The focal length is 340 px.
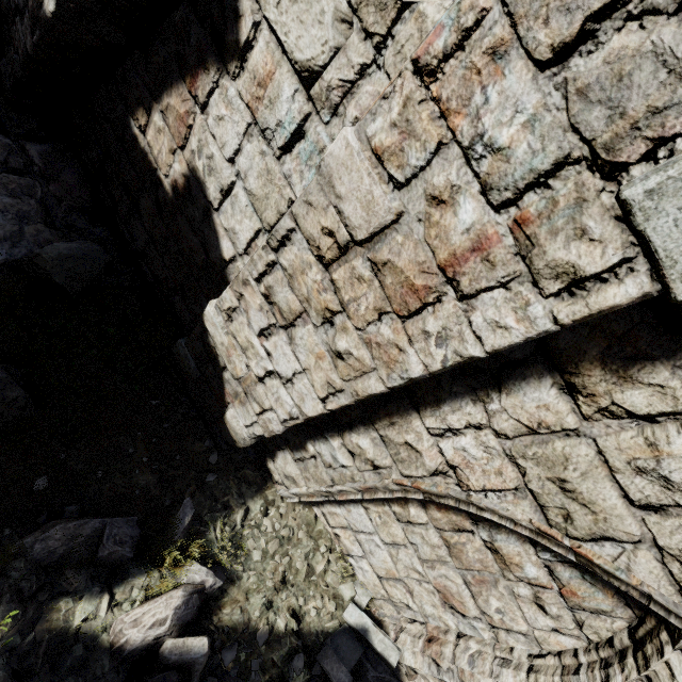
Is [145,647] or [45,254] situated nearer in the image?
[145,647]

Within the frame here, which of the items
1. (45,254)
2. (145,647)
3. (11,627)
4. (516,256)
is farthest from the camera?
(45,254)

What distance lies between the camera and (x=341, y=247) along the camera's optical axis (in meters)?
1.96

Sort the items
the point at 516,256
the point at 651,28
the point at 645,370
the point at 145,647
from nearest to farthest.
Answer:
the point at 651,28
the point at 516,256
the point at 645,370
the point at 145,647

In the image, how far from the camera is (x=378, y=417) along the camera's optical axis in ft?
8.94

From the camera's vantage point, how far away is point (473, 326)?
1622 mm

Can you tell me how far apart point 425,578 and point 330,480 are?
138 cm

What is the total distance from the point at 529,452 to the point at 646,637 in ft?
4.68

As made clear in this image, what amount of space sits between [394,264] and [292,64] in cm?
149

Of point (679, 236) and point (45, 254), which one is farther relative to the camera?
point (45, 254)

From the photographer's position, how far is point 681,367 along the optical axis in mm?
1463

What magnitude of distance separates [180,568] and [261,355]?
224 cm

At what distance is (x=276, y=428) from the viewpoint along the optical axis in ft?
10.0

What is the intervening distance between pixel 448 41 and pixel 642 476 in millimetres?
2158

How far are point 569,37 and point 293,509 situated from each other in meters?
4.64

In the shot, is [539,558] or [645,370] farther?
[539,558]

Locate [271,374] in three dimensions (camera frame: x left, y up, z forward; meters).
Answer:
(0.59, -0.28, 2.87)

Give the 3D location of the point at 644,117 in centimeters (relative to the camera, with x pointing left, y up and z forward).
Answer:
(-94, 69, 105)

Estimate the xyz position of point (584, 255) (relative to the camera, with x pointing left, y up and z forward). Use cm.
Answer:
(-90, 32, 126)

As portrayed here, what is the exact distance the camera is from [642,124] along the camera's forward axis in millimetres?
1062

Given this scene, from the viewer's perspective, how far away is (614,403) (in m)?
1.67

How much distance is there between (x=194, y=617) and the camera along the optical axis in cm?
312

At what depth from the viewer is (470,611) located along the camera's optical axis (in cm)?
319
